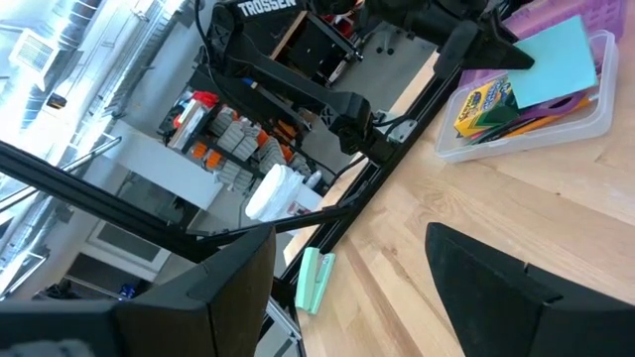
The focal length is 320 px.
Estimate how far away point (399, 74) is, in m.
2.945
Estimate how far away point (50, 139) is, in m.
4.066
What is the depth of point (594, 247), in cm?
29.0
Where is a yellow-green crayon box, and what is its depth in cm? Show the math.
Location: (490, 107)
Edge pixels: (457, 117), (514, 96)
Size in pixels = sqrt((514 - 457)^2 + (117 - 96)^2) = 61 px
Actual size: about 8.5 cm
Depth = focal length * actual size / size in pixels = 320 * 8.5 / 61 = 44.6 cm
